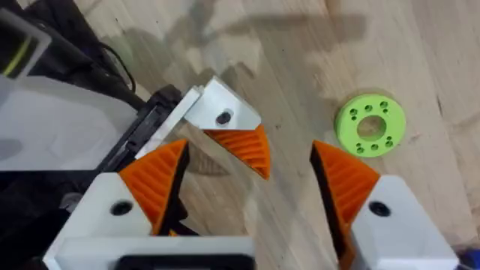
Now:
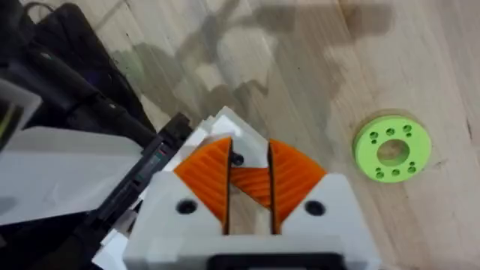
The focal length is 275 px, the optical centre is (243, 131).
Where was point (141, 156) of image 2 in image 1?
[136, 117]
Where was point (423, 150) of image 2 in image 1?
[398, 125]
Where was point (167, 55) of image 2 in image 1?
[156, 40]
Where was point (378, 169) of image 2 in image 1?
[358, 145]
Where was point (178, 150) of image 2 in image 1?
[172, 114]
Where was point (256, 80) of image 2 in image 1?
[243, 62]
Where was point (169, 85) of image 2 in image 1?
[158, 68]
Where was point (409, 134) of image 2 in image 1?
[385, 110]
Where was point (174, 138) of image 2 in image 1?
[167, 100]
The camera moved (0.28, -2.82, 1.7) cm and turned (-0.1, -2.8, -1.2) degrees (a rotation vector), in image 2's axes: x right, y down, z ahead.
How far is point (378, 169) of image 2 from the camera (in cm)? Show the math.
Match in image 1: (358, 145)
Lens distortion: small
Without the rotation = (358, 145) rotated by (0.1, 2.8, 1.2) degrees = (374, 147)
Parallax in y = 147 - 169 = -22 px
Pixels from centre = 147 - 131 = 16 px
Depth = (focal length · move down - pixels from centre · move ahead) / parallax = (275 · (-2.82) - 16 · 1.7) / (-22) = (-775.5 - 27.2) / (-22) = -802.7 / (-22) = 36.5 cm
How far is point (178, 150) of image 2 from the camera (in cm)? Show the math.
Match in image 1: (172, 114)
Lens distortion: small
Without the rotation = (172, 114) rotated by (0.1, 2.8, 1.2) degrees = (187, 112)
Parallax in y = 112 - 150 = -38 px
Pixels from centre = 112 - 131 = -19 px
Depth = (focal length · move down - pixels from centre · move ahead) / parallax = (275 · (-2.82) - (-19) · 1.7) / (-38) = (-775.5 - (-32.3)) / (-38) = -743.2 / (-38) = 19.6 cm
